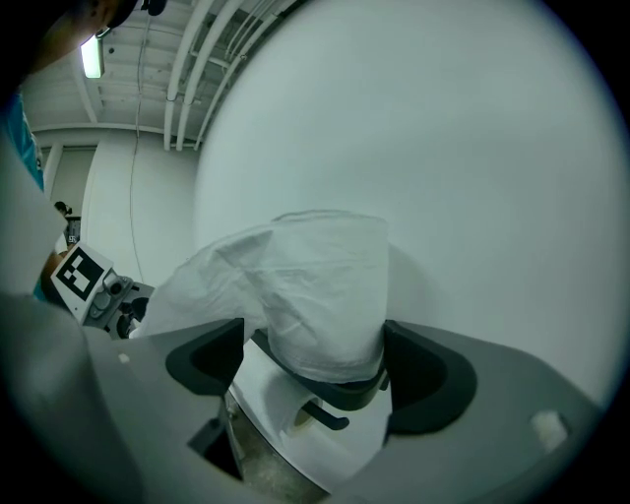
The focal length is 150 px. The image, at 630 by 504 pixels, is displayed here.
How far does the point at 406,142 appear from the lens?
120mm

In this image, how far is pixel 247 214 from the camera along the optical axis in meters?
0.355

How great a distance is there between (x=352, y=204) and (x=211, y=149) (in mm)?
1186

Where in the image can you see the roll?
(331, 284)

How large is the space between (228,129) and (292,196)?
682mm

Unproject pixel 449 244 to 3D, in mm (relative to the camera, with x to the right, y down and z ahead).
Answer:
(118, -2, 101)

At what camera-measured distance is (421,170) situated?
0.113 meters

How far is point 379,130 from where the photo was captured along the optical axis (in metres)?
0.137

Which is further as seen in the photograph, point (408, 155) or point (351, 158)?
point (351, 158)

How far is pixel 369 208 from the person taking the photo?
15.2cm

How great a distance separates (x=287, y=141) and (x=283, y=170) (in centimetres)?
6.3

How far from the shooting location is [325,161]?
19.2 centimetres

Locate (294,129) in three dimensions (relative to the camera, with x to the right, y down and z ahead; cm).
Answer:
(-3.4, -22.2, 23.6)

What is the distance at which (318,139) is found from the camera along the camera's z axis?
0.651ft

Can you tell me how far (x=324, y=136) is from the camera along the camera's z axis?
7.51 inches

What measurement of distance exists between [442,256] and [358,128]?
175 mm

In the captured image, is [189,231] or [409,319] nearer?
[409,319]

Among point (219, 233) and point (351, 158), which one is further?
point (219, 233)
